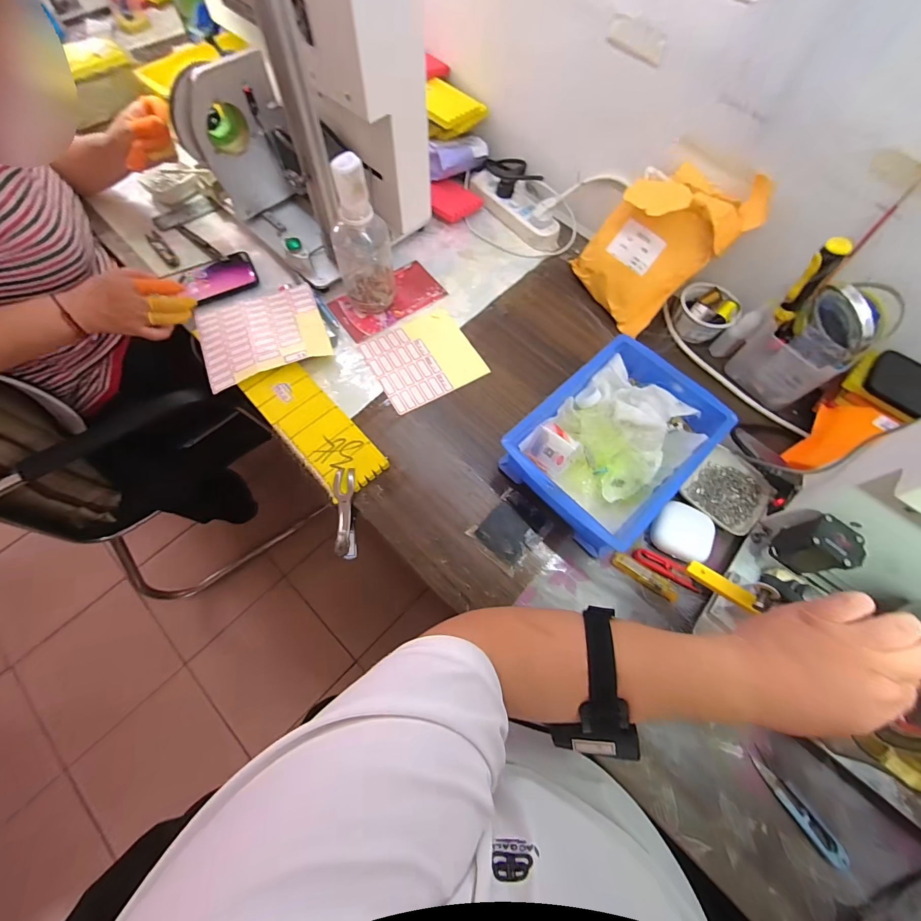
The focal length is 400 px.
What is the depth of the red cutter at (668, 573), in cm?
46.8
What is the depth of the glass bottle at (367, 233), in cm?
54.1
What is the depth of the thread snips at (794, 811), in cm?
38.7
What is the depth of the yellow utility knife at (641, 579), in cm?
46.7
